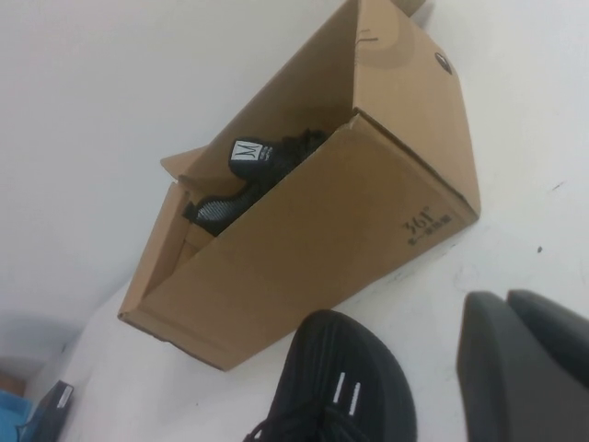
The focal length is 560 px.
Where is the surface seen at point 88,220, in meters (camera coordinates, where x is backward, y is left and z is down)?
(-1.006, 0.365, -0.022)

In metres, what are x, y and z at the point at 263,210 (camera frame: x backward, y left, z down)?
(-0.397, 0.021, -0.016)

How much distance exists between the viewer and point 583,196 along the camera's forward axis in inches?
13.07

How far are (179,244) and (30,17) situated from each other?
0.391 m

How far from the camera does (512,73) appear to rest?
0.456 metres

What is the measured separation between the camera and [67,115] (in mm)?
847

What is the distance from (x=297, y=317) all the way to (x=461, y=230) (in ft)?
0.555

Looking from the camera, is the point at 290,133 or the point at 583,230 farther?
the point at 290,133

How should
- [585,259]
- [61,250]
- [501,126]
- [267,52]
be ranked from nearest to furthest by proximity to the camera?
[585,259]
[501,126]
[267,52]
[61,250]

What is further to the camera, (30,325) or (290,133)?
(30,325)

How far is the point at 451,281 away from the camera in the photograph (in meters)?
0.385

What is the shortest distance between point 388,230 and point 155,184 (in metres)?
0.616

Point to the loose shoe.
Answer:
(340, 387)

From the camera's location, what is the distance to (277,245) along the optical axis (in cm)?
42.2

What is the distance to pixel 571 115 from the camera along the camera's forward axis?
0.375 m

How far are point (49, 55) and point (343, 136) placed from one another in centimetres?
60.1

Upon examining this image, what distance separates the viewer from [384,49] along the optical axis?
42.0 centimetres

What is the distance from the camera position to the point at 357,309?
458 millimetres
